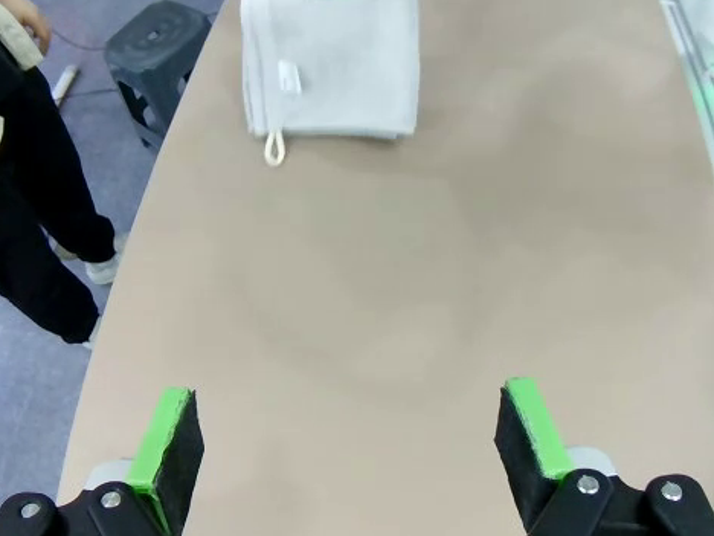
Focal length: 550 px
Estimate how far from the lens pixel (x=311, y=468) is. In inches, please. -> 16.5 in
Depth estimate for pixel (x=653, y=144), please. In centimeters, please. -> 51.2 cm
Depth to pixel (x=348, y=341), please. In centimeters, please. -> 46.3 cm
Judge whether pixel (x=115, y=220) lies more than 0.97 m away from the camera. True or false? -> true
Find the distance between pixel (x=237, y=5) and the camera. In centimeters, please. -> 68.3 cm
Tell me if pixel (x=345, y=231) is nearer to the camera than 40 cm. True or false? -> false
